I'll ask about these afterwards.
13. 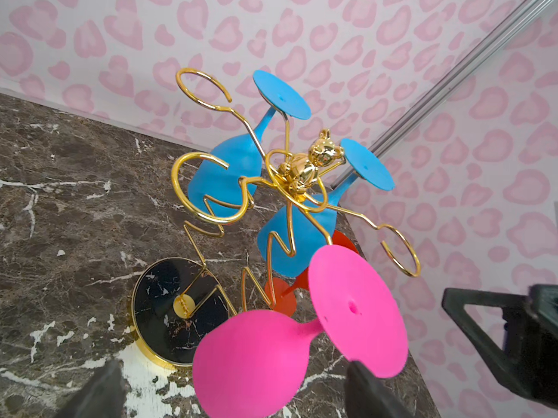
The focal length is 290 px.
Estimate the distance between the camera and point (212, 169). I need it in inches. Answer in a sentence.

It's roughly 13.7 inches from the lens.

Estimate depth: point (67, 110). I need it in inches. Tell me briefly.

Somewhere near 19.8 inches.

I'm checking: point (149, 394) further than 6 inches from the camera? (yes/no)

yes

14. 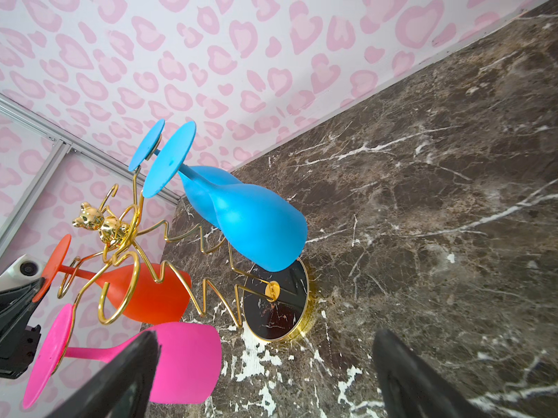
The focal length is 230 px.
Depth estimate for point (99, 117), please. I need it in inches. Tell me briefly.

Maybe 25.4 inches.

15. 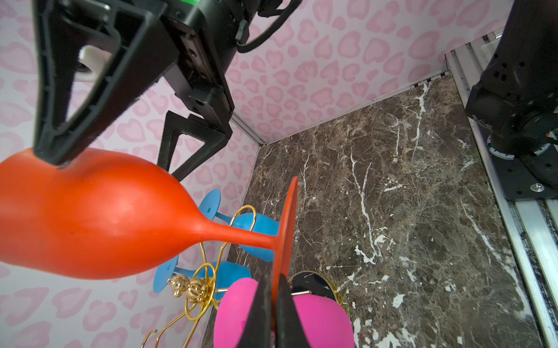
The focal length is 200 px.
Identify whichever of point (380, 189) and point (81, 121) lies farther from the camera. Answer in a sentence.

Point (380, 189) is more distant.

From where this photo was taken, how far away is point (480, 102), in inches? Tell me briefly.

Around 11.6 inches.

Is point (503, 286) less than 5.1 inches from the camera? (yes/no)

no

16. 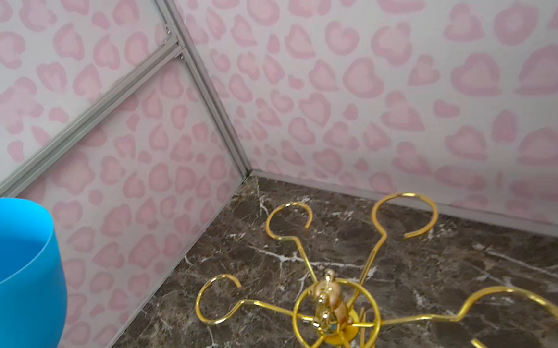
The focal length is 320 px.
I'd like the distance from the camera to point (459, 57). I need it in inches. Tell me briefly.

Roughly 20.8 inches from the viewpoint.

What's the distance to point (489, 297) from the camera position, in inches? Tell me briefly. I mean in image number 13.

About 9.3 inches from the camera.

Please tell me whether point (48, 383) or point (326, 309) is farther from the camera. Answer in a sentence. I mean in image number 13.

Point (48, 383) is deeper.

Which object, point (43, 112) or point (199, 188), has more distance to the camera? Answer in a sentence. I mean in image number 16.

Point (199, 188) is further.

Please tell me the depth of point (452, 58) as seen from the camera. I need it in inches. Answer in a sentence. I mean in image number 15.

Point (452, 58) sits about 20.3 inches away.

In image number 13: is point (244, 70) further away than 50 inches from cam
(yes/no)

no

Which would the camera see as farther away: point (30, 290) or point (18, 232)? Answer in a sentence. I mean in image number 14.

I think point (18, 232).

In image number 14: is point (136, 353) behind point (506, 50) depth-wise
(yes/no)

no

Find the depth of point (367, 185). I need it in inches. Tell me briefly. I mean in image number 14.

Maybe 16.9 inches.

